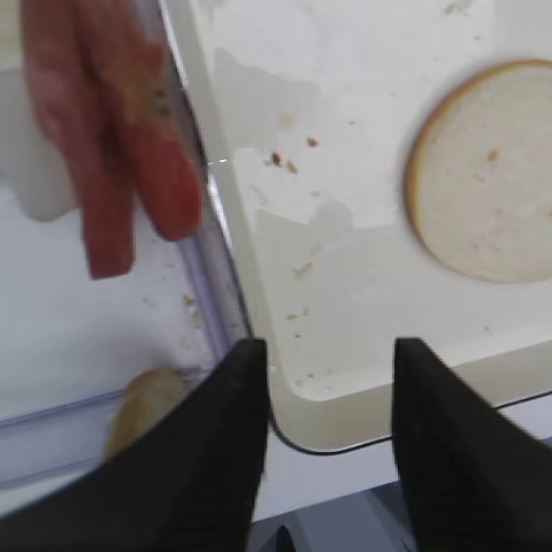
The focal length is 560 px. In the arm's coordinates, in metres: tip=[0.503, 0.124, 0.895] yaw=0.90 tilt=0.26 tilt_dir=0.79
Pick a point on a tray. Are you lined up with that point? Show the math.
Tray: at (338, 276)
Going straight down, the gripper lands at: (254, 210)
Error right in the image ~ 0.036 m
Error up in the image ~ -0.034 m
Image right, in the arm's axes = (cos(yaw), sin(yaw)) = (cos(0.90), sin(0.90)) = (0.622, 0.783)
Image up, in the arm's axes = (-sin(yaw), cos(yaw)) = (-0.783, 0.622)
Move = error right * image right + error up * image up = 0.036 * (0.622, 0.783) + (-0.034) * (-0.783, 0.622) = (0.049, 0.007) m
Target = tip + move = (0.503, 0.124) + (0.049, 0.007) = (0.552, 0.131) m
Distance to move = sqrt(0.049**2 + 0.007**2) = 0.049 m
Lined up (within 0.02 m)? 0.049 >= 0.02, so no
